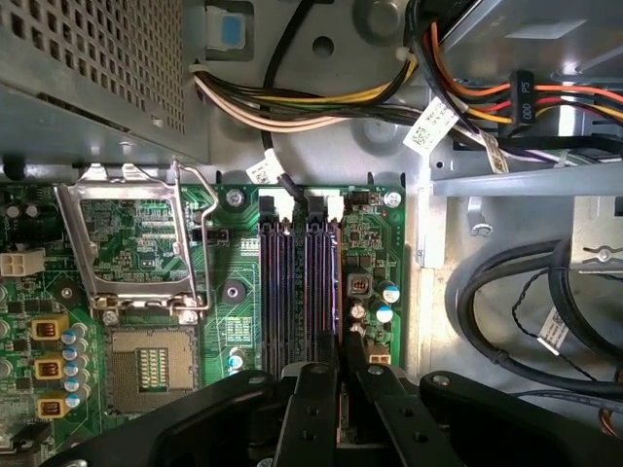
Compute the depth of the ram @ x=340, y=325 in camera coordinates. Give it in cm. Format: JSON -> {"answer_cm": 16.3}
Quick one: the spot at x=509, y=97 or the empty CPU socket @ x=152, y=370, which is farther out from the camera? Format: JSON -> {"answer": "empty CPU socket @ x=152, y=370"}
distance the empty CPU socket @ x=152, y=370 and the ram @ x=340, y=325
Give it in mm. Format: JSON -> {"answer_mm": 92}
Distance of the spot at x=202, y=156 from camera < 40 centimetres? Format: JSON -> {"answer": true}
